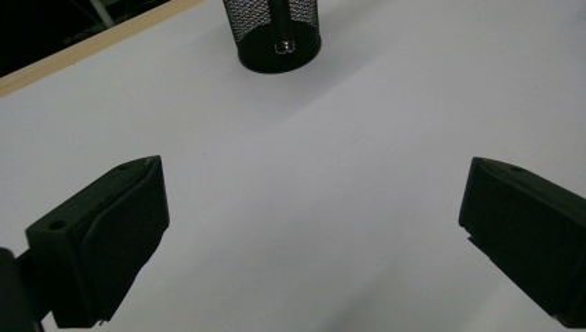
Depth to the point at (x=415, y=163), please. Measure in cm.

19.9

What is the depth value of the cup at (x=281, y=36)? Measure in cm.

24.8

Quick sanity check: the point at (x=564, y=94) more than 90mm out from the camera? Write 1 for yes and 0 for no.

1

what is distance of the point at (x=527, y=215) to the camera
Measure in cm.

7.1

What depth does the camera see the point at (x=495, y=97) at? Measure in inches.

8.8

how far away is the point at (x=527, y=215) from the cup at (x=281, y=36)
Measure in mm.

223

